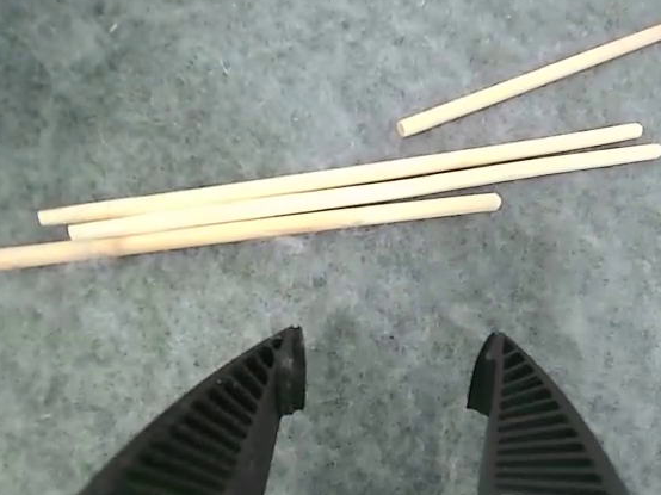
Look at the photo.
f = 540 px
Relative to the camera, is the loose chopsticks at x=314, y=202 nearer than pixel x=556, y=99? Yes.
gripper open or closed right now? The gripper is open.
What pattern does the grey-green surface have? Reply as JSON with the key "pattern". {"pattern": "mottled"}
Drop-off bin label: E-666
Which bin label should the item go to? It should go to the bin labelled E-666.
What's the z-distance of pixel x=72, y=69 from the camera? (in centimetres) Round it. About 16 centimetres.
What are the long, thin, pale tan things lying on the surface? thin wooden sticks
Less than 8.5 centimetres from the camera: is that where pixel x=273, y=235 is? No.
